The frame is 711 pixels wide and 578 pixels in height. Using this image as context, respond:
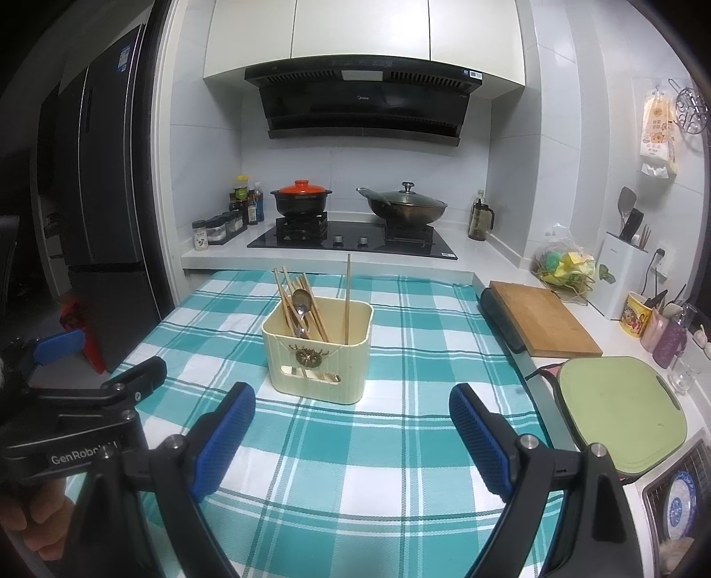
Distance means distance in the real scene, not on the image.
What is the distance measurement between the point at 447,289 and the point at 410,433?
53.4 centimetres

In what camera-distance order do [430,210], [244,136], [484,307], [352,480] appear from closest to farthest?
[352,480], [484,307], [430,210], [244,136]

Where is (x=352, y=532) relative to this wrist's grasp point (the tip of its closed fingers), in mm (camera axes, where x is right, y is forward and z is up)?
(0, 112, -230)

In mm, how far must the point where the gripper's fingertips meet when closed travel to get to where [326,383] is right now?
290

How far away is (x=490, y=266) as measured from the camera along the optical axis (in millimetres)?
854

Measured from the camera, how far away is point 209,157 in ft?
3.001

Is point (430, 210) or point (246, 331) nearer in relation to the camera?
point (246, 331)

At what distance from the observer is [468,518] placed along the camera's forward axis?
0.804 feet

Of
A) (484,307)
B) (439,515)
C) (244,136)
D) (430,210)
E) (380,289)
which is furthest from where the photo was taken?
(244,136)

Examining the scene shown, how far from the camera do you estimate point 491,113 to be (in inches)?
37.34

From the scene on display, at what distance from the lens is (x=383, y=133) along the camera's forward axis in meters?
1.094

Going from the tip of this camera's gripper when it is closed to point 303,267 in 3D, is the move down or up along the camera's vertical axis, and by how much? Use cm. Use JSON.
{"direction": "up", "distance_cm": 16.2}

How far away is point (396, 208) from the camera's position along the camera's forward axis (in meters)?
0.906

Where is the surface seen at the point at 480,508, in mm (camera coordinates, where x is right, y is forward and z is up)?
(169, 254, -263)

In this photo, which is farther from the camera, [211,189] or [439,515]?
[211,189]

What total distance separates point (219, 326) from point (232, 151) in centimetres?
97.5

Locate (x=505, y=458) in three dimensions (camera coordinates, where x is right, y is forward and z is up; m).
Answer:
(0.051, 0.070, -0.050)

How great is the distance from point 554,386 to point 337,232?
3.142 ft

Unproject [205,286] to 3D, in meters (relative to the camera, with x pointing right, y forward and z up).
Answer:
(-0.456, 0.767, 0.064)

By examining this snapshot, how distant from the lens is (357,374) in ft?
1.304

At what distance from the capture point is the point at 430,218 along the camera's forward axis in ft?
3.109

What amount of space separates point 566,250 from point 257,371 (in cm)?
91.7

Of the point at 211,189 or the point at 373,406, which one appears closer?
the point at 373,406

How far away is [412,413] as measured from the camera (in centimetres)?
40.8

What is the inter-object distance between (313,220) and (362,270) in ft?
1.239

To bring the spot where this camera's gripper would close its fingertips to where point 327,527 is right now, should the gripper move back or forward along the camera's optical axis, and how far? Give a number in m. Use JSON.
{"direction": "forward", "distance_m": 0.118}

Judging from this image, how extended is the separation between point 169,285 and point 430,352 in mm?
905
